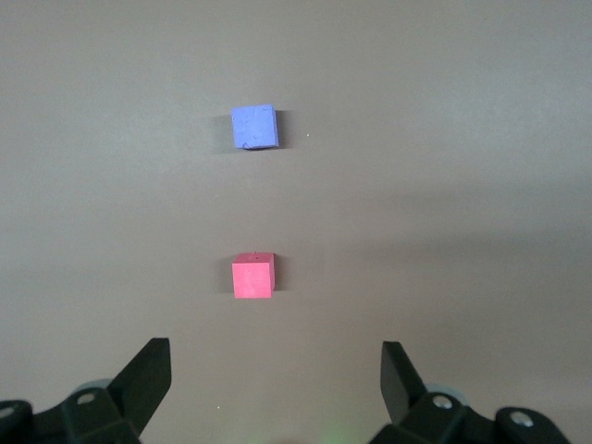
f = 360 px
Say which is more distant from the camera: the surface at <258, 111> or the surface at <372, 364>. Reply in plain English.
As for the surface at <258, 111> and the surface at <372, 364>, the farther away is the surface at <372, 364>.

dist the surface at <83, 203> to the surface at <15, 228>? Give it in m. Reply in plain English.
Measured point to point, the surface at <83, 203> and the surface at <15, 228> are 0.137 m apart.

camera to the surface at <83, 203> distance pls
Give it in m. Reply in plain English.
The distance from the camera to the surface at <83, 203> is 0.621 m.

